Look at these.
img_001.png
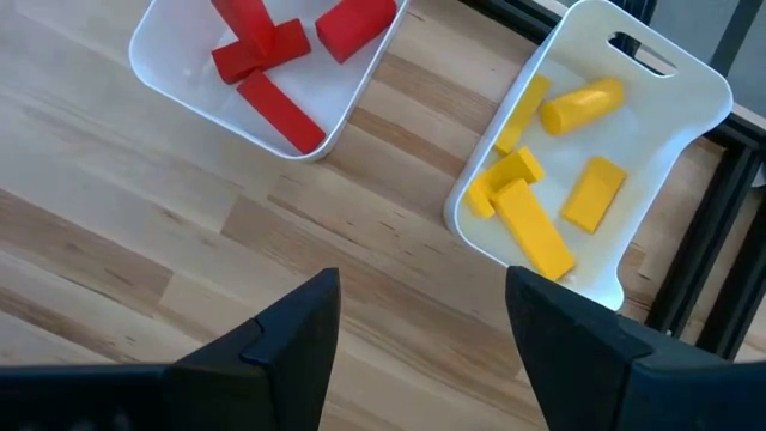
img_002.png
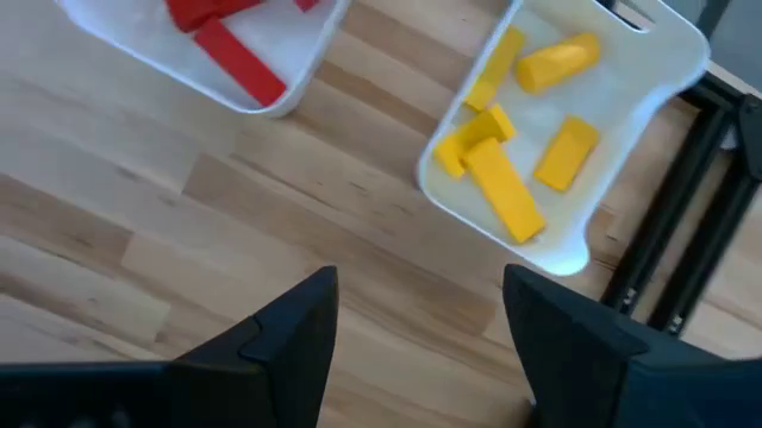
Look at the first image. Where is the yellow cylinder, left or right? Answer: right
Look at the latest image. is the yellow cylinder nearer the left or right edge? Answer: right
